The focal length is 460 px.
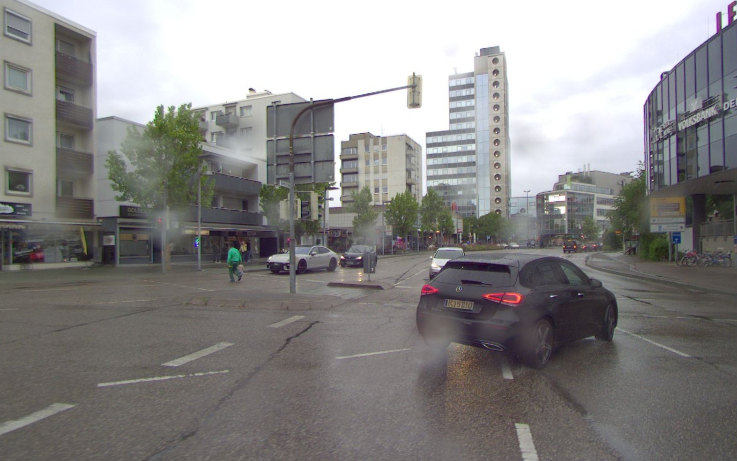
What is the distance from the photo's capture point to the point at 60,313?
8681mm

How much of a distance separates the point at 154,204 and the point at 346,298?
60.1 feet

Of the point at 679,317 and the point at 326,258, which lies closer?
the point at 326,258

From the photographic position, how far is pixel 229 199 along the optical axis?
41.0 metres

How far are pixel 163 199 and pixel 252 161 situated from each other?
21.3 metres

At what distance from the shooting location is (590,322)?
7312mm

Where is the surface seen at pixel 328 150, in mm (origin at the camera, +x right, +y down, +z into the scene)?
(-1237, -2358, 14133)

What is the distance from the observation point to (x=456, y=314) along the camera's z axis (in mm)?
5746

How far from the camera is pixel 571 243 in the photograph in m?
72.9

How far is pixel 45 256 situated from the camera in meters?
26.2

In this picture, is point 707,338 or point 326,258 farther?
point 326,258

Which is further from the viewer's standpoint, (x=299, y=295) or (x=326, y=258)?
(x=326, y=258)

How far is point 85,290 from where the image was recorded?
12.3m

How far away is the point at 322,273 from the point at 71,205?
18.0 m

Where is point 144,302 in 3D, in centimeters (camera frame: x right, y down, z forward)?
(-514, 159, 1042)

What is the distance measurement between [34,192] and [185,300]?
20978mm

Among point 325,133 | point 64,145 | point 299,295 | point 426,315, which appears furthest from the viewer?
point 64,145

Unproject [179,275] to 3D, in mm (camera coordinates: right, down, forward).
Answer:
(-7240, 1681, 17481)

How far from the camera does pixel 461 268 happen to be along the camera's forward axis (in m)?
5.78

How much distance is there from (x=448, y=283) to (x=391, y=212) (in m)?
61.6

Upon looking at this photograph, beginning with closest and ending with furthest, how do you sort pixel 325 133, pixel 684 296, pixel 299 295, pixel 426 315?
pixel 426 315 < pixel 299 295 < pixel 325 133 < pixel 684 296

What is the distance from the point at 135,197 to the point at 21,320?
24.4 meters

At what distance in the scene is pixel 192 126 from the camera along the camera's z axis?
86.2 feet
